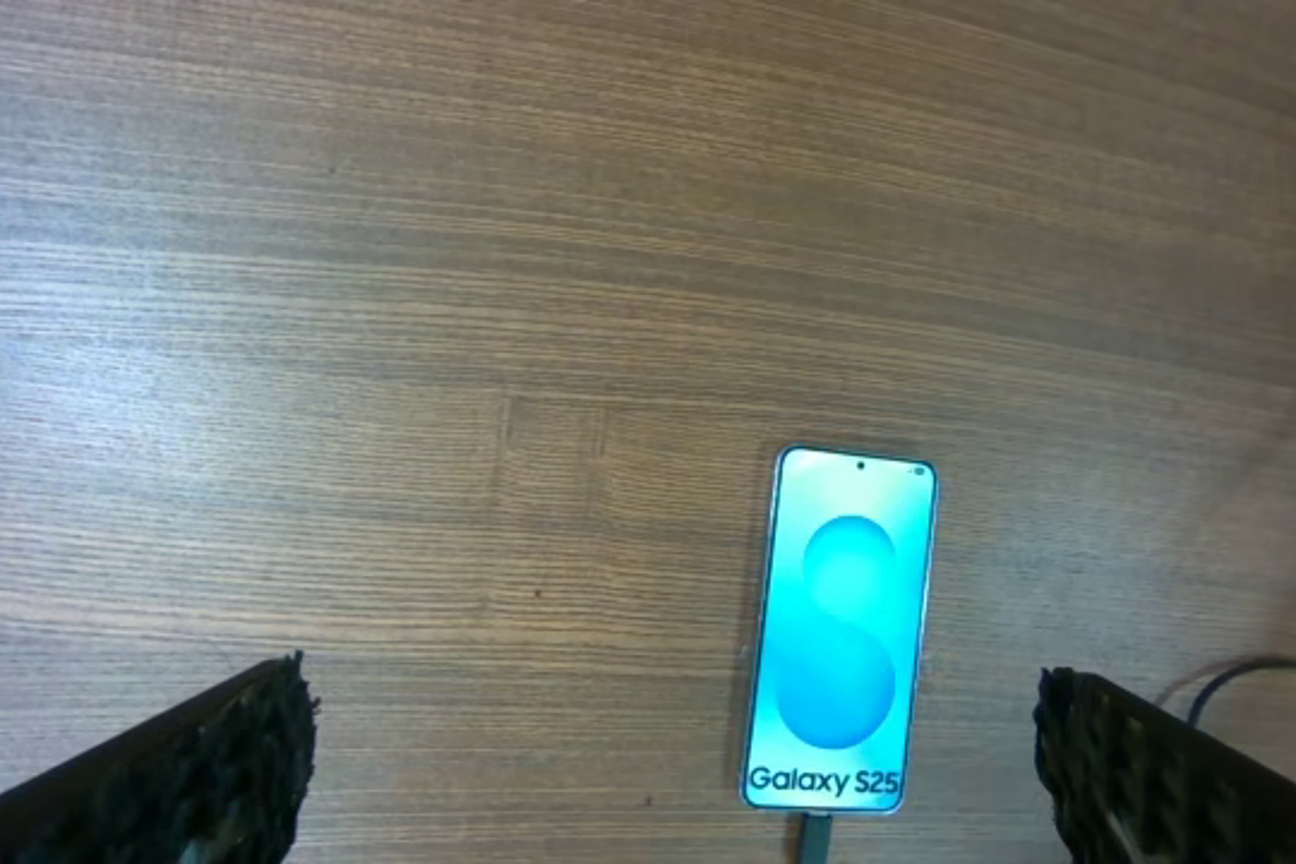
Let me know whether the phone exceeds 0.1 m in width. No
what length is the phone
No need to be exact. Answer in a sentence. Taking its longest dimension, the phone measures about 0.14 m.
